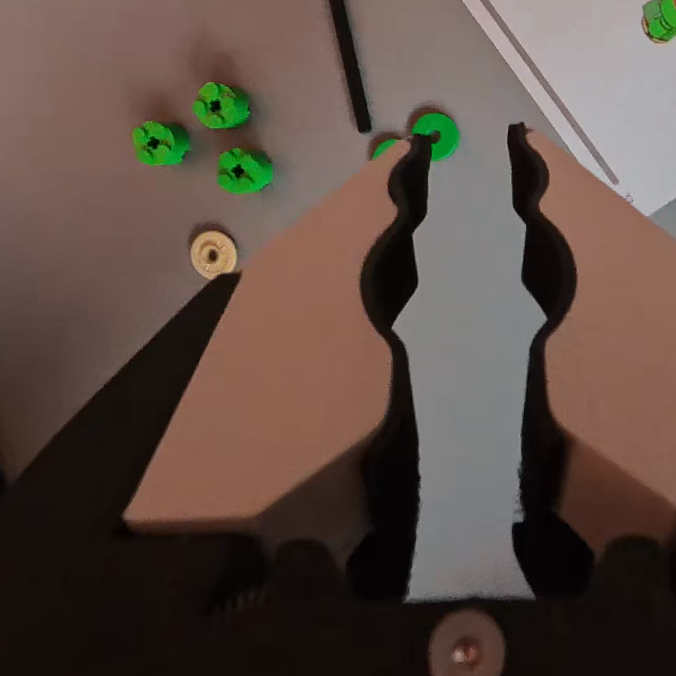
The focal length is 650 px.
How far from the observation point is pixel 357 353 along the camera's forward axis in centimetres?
8.5

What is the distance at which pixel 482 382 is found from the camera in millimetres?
230

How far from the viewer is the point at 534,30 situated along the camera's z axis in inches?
7.45

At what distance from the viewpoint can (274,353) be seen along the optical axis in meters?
0.09

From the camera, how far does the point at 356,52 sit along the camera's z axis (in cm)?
21.4

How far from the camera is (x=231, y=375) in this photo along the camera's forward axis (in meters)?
0.09

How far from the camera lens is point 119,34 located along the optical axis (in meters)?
0.24

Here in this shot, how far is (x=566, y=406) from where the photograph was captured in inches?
2.91

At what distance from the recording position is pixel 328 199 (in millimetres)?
111
